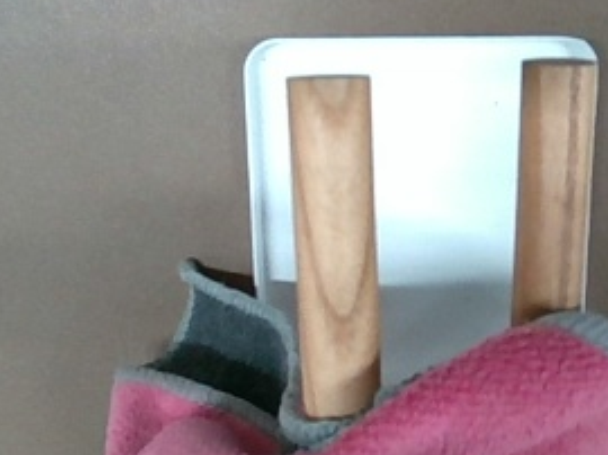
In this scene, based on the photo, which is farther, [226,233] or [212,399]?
[226,233]

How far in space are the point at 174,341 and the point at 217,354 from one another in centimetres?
1.7

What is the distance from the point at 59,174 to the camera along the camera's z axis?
287mm

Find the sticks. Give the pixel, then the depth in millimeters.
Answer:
(332, 239), 151 millimeters

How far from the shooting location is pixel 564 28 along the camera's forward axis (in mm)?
257

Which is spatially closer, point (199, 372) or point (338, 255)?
point (338, 255)

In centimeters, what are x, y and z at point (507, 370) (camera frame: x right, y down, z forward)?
(3.7, 2.6, 15.5)

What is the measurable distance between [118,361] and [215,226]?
60 mm

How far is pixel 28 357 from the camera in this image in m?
0.31

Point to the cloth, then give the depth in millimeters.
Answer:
(559,451), 159 millimeters

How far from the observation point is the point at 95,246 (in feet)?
0.96

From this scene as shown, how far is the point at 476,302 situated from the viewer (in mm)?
278

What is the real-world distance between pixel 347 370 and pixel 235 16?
0.14 metres

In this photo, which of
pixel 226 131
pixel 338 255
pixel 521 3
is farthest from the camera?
pixel 226 131

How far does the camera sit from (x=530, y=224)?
17.2 centimetres

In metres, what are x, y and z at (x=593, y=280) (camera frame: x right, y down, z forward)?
(0.094, 0.017, 0.277)

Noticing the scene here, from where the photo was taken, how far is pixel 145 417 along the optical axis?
0.23 meters

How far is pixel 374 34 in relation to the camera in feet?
0.87

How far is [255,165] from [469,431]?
0.459 feet
